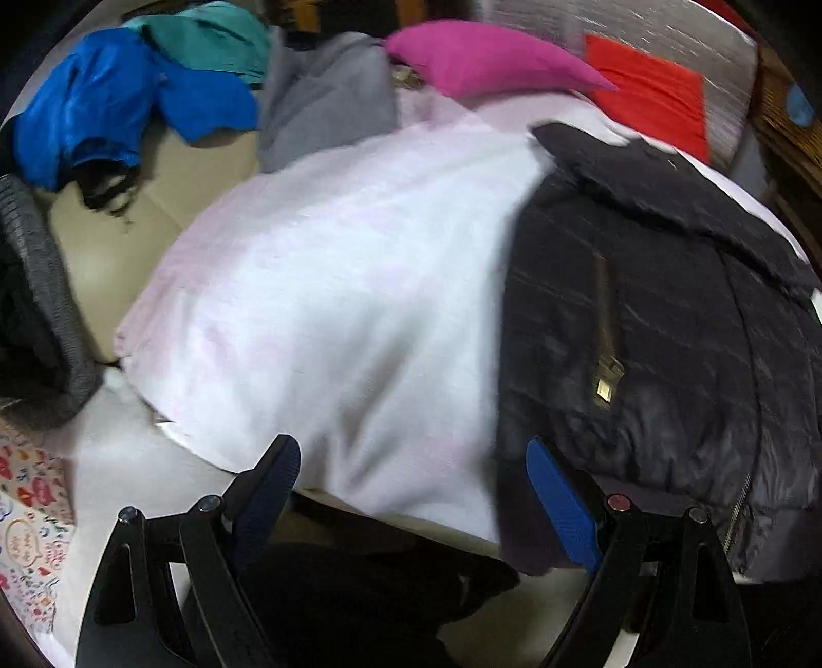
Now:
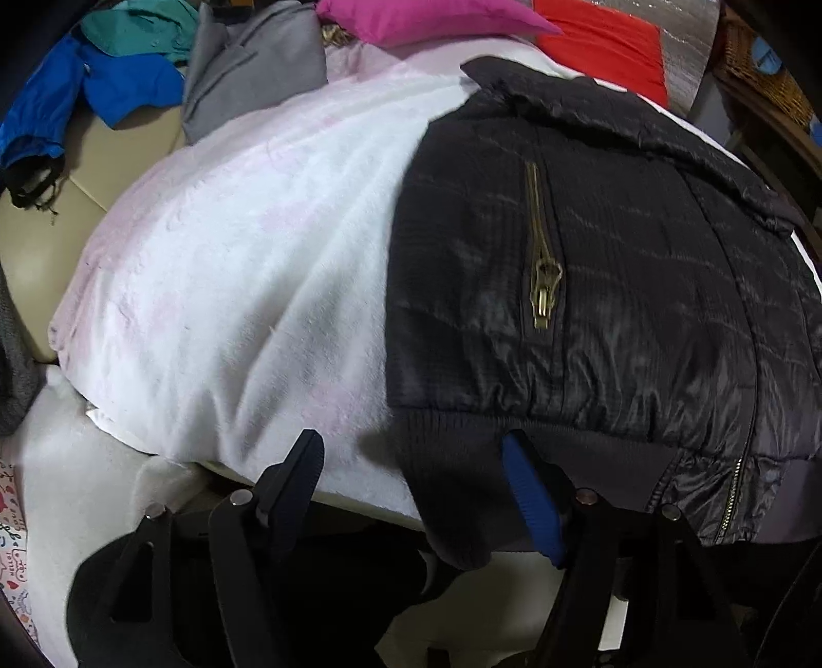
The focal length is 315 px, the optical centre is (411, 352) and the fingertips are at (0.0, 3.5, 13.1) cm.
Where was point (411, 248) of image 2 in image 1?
[515, 342]
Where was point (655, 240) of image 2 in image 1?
[691, 331]
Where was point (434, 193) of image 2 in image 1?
[531, 292]
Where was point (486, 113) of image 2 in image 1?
[560, 197]
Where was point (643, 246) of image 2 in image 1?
[680, 337]
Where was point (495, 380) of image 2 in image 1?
[569, 444]
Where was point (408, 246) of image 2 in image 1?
[513, 340]
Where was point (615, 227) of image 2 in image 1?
[661, 321]
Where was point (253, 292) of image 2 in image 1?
[367, 350]
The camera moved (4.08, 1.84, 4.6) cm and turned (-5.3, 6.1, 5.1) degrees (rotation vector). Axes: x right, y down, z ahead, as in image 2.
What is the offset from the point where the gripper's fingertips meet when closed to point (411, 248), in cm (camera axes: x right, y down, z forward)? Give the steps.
In image 1: (515, 342)
Lens distortion: too large to triangulate
Depth ≈ 13.7 cm
Right of the camera ≈ 0.0 cm
Down from the camera ≈ -4.7 cm
Offset = (right, down, depth) - fingertips = (0.0, -4.7, 13.7) - (0.0, 3.5, 13.1) = (0.0, -8.2, 0.6) cm
Would the fingertips close on that exact spot? no
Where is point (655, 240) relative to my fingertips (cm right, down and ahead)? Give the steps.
In image 1: (691, 331)
Lens distortion: too large to triangulate
Depth ≈ 14.2 cm
Right of the camera ≈ 15.1 cm
Down from the camera ≈ -6.9 cm
Offset = (right, down, depth) - fingertips = (15.1, -6.9, 14.2) - (0.0, 3.5, 13.1) = (15.1, -10.4, 1.1) cm
Would the fingertips close on that exact spot? no
